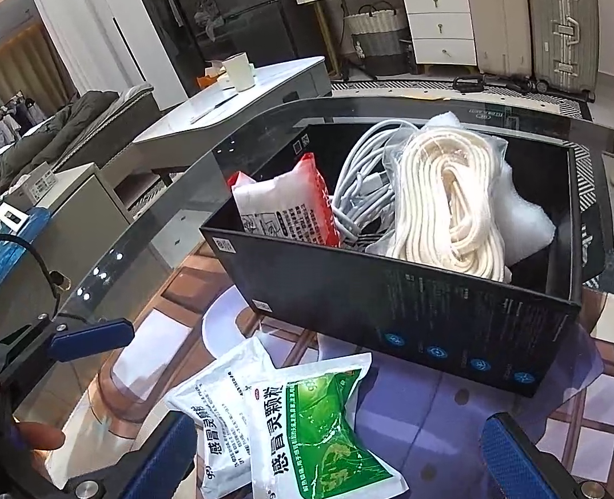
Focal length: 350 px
Input: Can you see the green-and-white sachet?
Output: Yes
Input: Checking: how far is the black box at (414, 318) from my camera right now? Give it in inches. Just the number.
Output: 5.4
Input: Check whether the camera can see a red-edged white pouch.
Output: Yes
